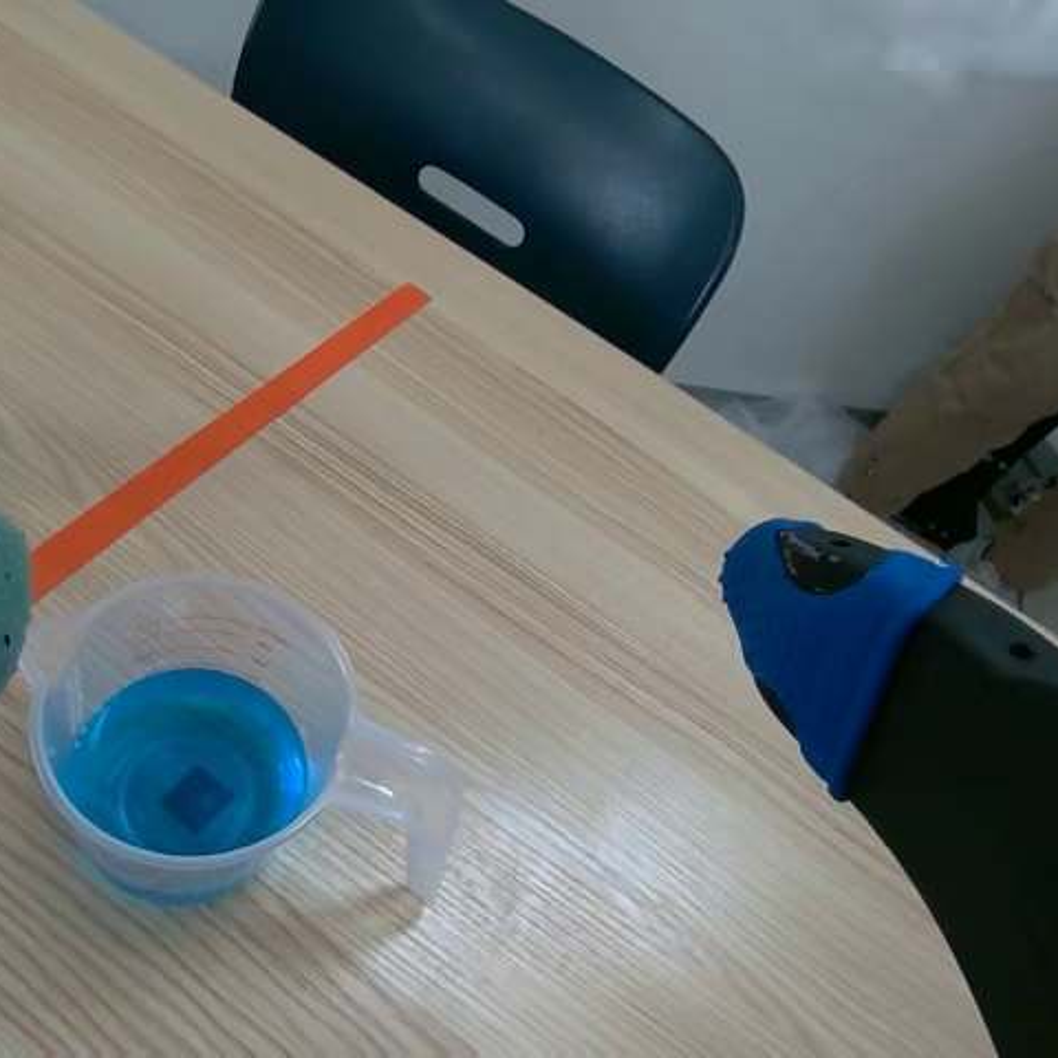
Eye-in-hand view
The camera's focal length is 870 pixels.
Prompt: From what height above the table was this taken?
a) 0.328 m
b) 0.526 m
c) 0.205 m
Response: a

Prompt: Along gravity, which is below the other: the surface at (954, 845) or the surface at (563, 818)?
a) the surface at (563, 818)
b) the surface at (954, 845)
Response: a

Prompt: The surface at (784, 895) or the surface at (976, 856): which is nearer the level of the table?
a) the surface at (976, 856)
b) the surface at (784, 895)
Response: b

